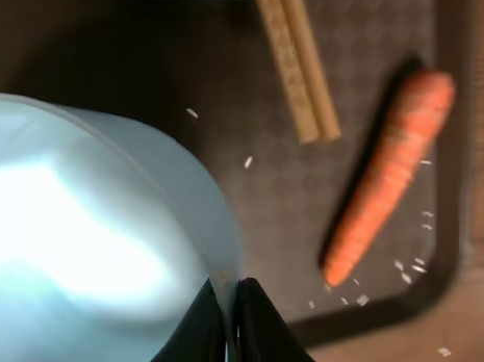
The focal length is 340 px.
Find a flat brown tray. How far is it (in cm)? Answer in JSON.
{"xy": [309, 227], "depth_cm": 19.7}
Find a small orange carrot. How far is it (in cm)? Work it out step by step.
Position in the image: (391, 169)
Edges: (332, 285), (438, 72)
Size in pixels = √((438 - 332)² + (285 - 72)²) = 238 px
True size ≈ 12.8 cm
Depth = focal length · true size / size in pixels = 340 · 12.8 / 238 = 18.3 cm
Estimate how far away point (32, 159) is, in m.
0.128
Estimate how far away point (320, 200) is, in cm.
19.5
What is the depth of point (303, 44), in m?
0.112
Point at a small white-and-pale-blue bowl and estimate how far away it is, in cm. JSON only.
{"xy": [50, 227], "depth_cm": 13.7}
